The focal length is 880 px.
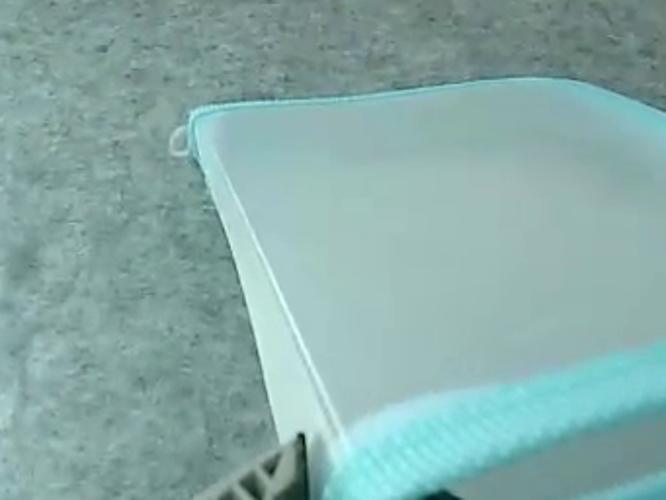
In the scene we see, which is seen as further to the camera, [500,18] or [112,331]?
[500,18]

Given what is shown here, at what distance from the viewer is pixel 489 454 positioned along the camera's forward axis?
10.9 centimetres

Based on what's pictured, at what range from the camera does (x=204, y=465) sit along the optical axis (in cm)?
23.1

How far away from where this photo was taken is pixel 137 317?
0.26 metres

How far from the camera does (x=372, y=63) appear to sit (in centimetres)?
33.4

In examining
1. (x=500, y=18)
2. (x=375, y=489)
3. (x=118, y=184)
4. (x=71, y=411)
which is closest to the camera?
(x=375, y=489)

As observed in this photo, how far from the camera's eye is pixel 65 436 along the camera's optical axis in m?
0.24

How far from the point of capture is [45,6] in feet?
1.19

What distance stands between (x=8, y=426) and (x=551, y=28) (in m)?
0.24

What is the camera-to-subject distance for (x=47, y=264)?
0.28 meters

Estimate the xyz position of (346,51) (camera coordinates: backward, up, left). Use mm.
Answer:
(-338, 74, -5)

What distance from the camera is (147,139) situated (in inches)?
12.33

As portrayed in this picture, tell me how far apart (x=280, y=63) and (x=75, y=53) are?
0.08 meters

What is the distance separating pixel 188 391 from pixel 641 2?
235 mm

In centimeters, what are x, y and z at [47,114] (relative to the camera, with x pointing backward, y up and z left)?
(-32.3, 4.7, 9.9)

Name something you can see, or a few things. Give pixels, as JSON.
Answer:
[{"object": "pouch", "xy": [561, 245]}]

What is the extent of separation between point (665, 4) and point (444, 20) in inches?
3.45
